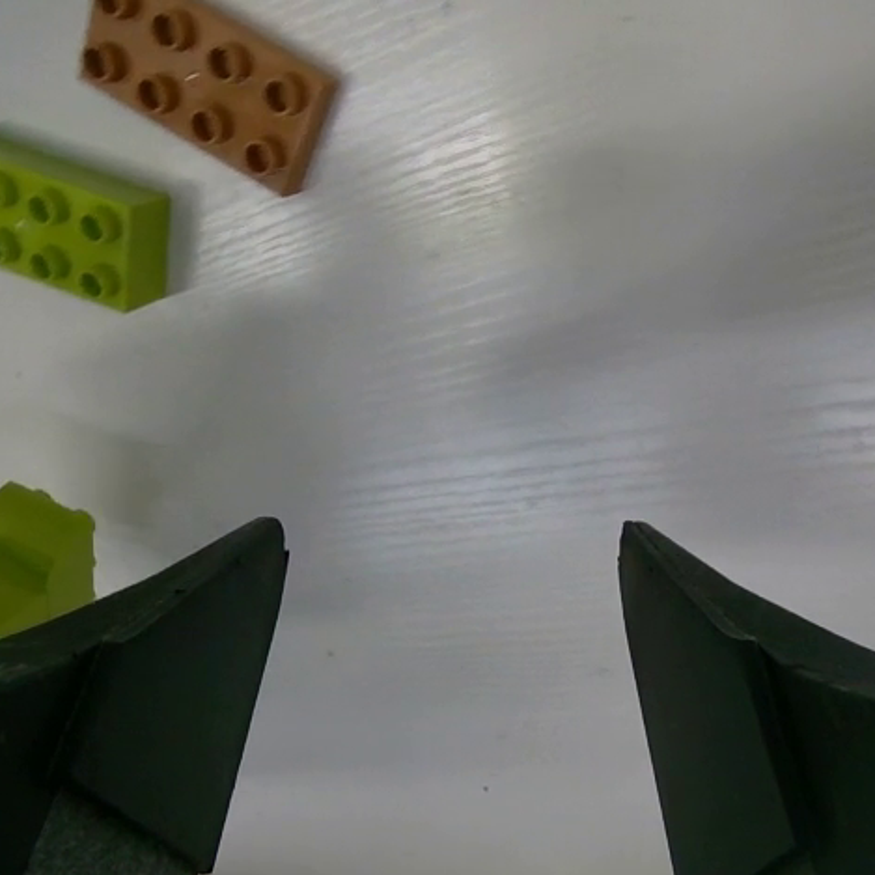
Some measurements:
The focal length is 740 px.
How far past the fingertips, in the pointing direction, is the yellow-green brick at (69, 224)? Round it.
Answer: 0.09 meters
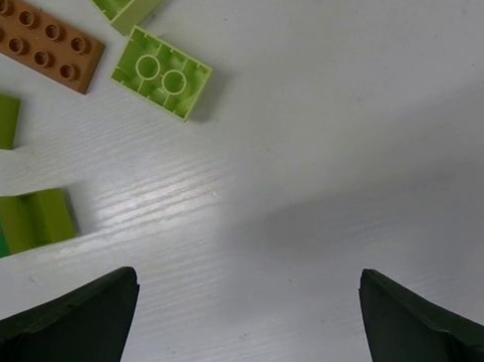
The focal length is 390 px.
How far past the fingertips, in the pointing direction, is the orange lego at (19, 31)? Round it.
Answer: 0.14 meters
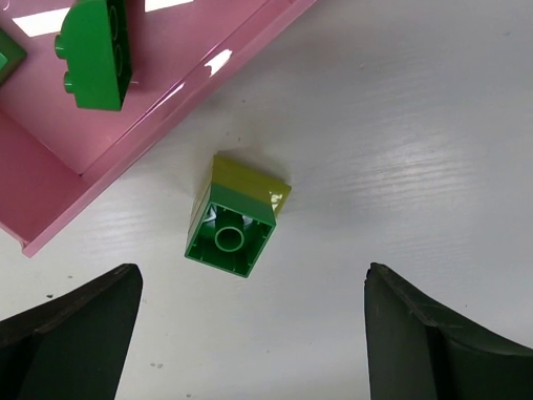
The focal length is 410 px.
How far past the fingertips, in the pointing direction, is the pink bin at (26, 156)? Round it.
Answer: 0.07 meters
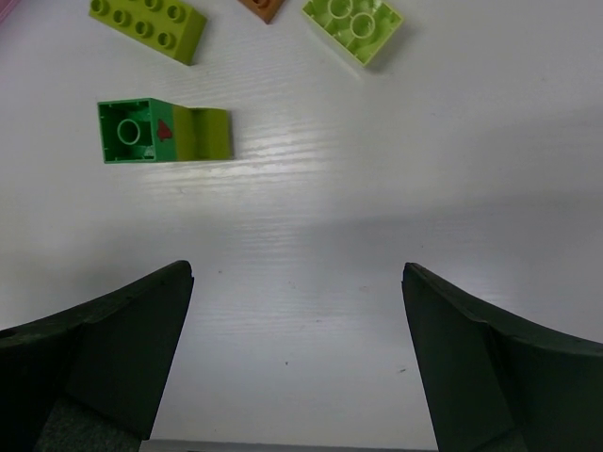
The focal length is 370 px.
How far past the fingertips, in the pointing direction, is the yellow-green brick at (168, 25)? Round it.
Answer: 0.15 meters
